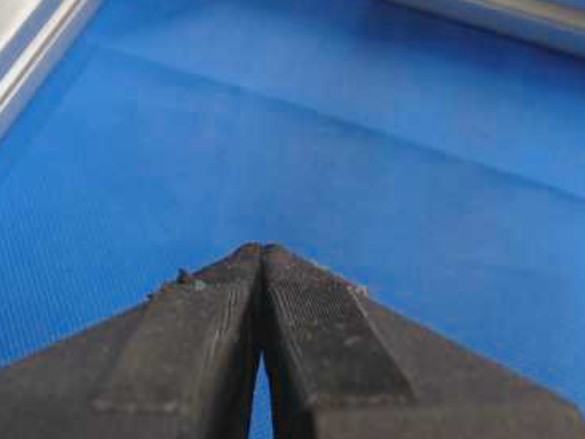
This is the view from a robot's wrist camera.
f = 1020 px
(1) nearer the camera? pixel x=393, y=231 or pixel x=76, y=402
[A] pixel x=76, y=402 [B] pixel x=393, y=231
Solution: A
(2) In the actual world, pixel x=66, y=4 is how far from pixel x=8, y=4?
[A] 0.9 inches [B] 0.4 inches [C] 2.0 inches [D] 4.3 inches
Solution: A
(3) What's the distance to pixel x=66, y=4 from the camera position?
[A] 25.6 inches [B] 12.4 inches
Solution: B
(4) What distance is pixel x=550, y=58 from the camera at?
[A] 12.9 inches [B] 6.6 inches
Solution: A
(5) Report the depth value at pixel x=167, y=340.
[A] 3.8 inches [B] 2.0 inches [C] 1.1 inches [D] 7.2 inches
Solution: A
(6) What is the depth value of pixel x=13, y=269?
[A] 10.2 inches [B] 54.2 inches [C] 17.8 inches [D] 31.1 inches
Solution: A
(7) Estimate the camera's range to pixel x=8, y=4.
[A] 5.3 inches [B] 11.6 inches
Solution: B
